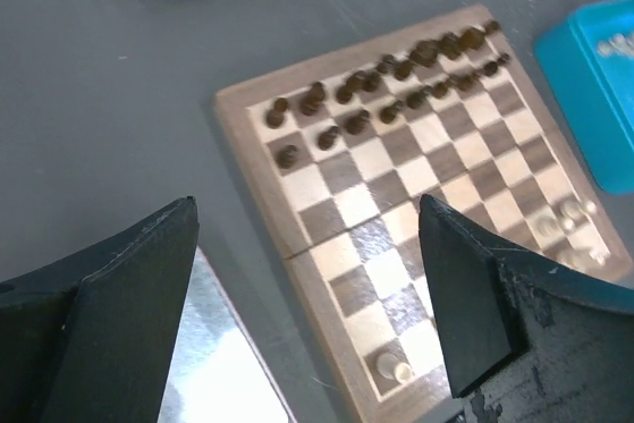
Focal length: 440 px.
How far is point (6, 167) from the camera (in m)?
0.33
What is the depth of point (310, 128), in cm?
36.3
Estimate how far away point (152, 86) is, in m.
0.37
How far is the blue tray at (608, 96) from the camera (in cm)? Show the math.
Actual span: about 18.0 cm
Edges: (597, 5), (597, 182)
Span in the image = 182 - 5 = 177 px
Depth = focal length * actual span / span in the image = 440 * 18.0 / 177 = 44.7 cm
